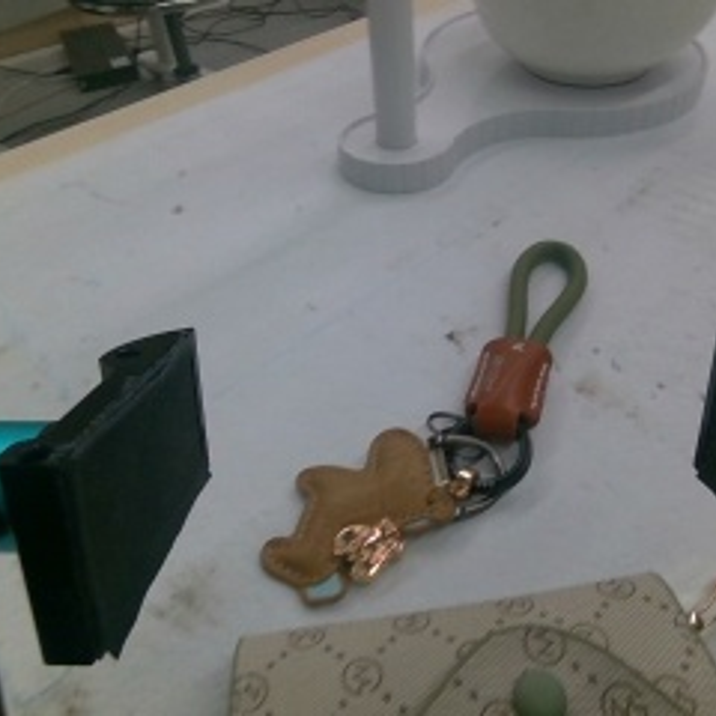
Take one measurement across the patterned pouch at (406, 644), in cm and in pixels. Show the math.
Real size ≈ 10.3 cm
Edges: (237, 644), (705, 644)
Size in the image = 705 − 237 = 468 px
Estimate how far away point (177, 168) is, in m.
0.335
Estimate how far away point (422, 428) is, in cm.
21.3
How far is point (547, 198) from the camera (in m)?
0.304
